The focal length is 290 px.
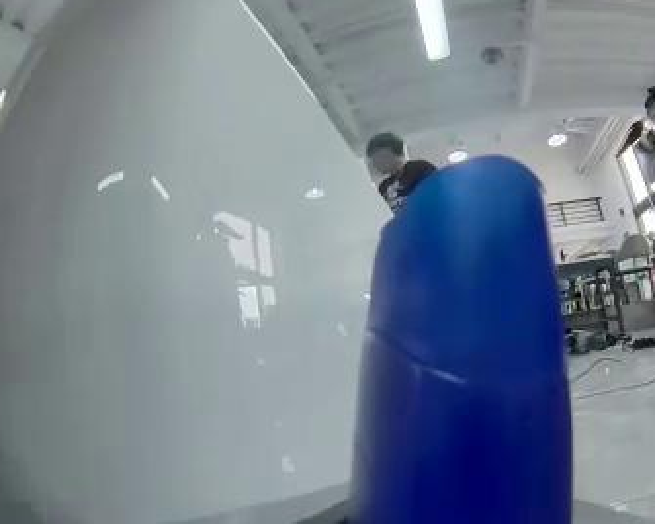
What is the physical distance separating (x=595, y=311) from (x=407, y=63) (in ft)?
10.384

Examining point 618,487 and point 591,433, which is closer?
point 618,487

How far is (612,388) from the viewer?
505 millimetres

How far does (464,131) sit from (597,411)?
3.623 metres

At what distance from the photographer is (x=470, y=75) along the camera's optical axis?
2800 millimetres

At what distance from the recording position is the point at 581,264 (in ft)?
6.661

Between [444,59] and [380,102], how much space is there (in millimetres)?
864

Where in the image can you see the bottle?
[468,464]

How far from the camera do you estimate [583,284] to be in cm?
225.4

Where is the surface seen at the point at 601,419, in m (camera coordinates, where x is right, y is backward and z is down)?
(0.538, -0.360, 0.304)

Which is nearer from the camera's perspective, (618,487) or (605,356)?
(618,487)

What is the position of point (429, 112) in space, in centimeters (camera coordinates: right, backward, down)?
(110.0, -336.9, -185.6)

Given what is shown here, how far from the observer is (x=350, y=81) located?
303.4cm

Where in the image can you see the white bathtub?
(143, 251)

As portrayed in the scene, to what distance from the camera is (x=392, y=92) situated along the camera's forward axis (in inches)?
124.83

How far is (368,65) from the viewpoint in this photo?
2837 mm

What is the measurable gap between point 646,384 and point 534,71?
3505mm

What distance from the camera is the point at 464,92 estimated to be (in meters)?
3.049
